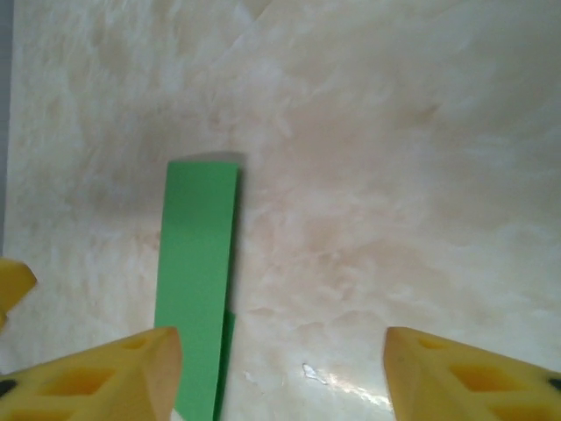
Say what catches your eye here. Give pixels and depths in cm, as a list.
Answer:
- paper (197,263): 25.9 cm

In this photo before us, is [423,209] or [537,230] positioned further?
[423,209]

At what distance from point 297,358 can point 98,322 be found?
26.8 centimetres

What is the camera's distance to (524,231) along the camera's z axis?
13.9cm

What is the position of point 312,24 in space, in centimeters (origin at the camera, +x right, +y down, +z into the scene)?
(1.9, -11.4, 20.6)

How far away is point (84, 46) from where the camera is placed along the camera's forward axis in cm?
41.4

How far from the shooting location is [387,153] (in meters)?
0.176

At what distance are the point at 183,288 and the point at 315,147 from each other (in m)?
0.153

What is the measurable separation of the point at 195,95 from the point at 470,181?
0.696 ft

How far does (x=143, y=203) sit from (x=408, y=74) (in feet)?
0.822

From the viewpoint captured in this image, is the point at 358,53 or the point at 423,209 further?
the point at 358,53

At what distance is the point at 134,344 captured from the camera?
80mm

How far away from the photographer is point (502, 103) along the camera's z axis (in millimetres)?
144

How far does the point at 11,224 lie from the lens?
0.586 meters

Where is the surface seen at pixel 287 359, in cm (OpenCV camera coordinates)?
(0.4, 8.9, 21.1)

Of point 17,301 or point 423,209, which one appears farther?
point 17,301

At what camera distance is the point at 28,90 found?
55.1 cm

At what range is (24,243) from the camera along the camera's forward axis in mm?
539
